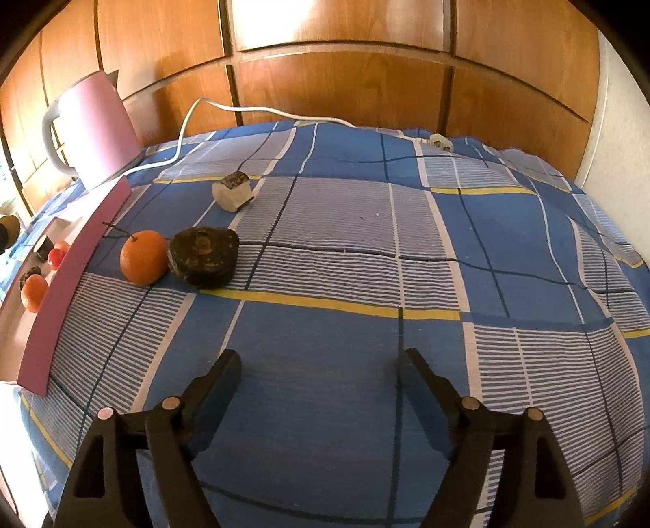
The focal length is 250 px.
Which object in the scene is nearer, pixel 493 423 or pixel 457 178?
pixel 493 423

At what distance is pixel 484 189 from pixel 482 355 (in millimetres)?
184

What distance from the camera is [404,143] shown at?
0.250 m

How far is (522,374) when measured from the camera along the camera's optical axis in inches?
3.96

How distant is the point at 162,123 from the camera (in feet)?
1.300

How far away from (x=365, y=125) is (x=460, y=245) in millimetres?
334

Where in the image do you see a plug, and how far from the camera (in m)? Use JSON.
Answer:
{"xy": [439, 142], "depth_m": 0.271}

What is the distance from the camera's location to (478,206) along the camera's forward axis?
20.5 cm

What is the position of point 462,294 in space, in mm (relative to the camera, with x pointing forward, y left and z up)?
(141, -91, -7)

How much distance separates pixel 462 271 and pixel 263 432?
6.17 inches

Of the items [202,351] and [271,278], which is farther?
[271,278]

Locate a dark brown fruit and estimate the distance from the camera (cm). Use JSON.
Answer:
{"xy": [203, 257], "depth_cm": 13.9}

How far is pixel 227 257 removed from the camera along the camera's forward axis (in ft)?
0.483

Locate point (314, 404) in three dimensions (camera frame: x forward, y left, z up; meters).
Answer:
(0.104, 0.002, -0.055)

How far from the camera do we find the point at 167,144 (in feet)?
1.274

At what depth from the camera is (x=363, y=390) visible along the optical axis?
0.107 m

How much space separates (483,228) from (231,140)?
1.242 ft

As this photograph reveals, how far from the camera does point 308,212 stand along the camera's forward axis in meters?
0.202
